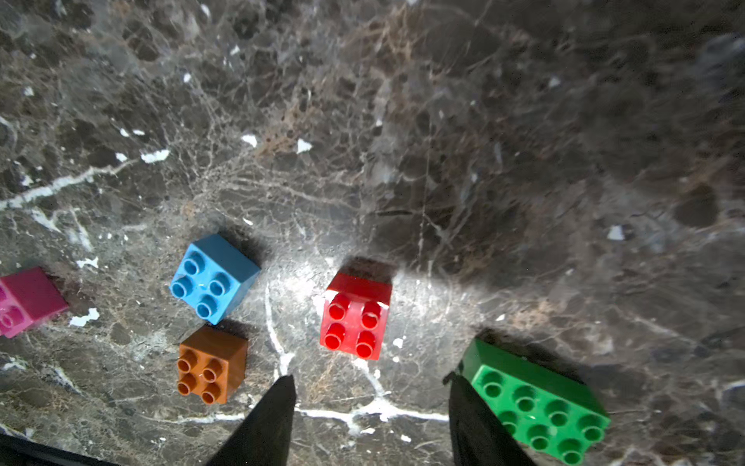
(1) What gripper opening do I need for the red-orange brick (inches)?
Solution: ~1.2 inches
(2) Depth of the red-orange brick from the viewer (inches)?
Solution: ~5.1 inches
